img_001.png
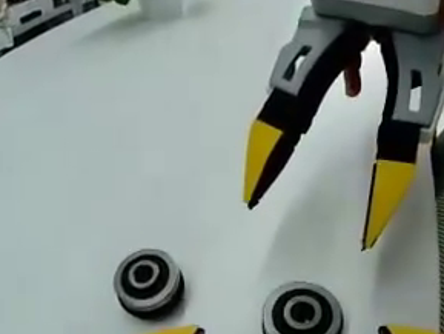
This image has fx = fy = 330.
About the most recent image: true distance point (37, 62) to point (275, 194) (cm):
73.5
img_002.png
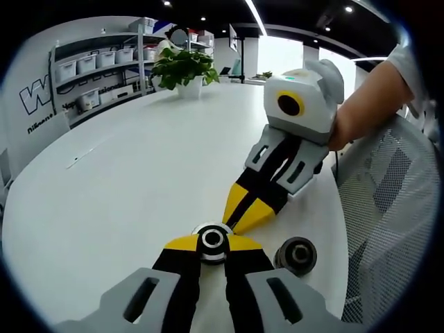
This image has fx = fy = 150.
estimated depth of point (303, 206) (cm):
17.3
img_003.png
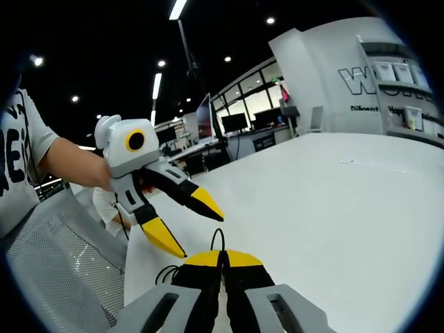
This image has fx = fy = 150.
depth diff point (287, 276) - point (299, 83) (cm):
-157.5
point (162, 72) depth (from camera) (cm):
219.5
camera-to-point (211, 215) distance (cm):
16.3
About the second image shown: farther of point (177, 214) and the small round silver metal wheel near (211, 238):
point (177, 214)
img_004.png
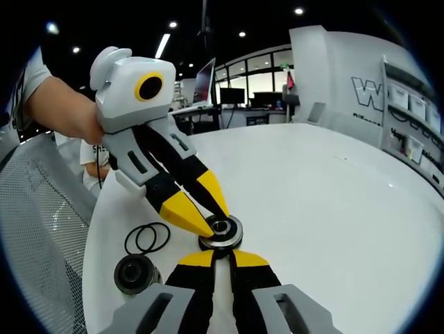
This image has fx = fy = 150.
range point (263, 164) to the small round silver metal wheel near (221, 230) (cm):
20.0
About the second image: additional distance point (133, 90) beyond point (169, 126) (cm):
163.4
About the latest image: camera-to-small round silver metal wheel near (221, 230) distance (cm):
12.4
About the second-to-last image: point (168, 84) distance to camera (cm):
278.3
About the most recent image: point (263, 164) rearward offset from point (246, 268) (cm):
21.2
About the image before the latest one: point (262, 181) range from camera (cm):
36.8
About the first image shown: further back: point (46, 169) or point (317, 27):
point (46, 169)
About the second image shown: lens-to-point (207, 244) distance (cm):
11.5
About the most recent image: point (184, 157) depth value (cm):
13.4
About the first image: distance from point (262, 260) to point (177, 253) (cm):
5.8
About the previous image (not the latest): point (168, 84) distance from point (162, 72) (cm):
59.9
